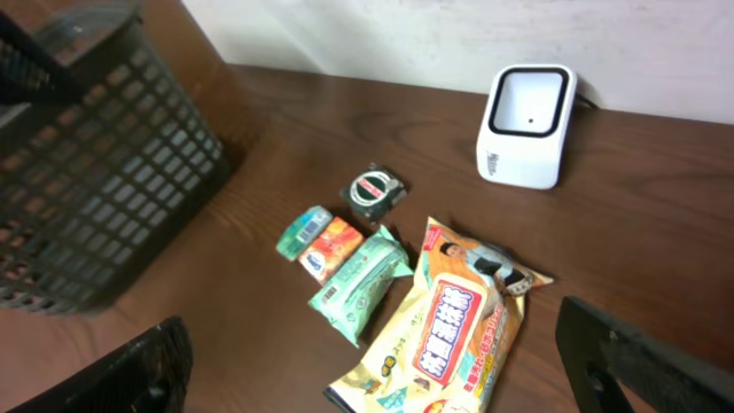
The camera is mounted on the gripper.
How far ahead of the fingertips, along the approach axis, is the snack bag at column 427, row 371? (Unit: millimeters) roughly 162 millimeters
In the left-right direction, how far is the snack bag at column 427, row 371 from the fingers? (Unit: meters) right by 0.05 meters
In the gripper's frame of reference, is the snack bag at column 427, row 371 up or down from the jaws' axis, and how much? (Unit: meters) down by 0.19 meters
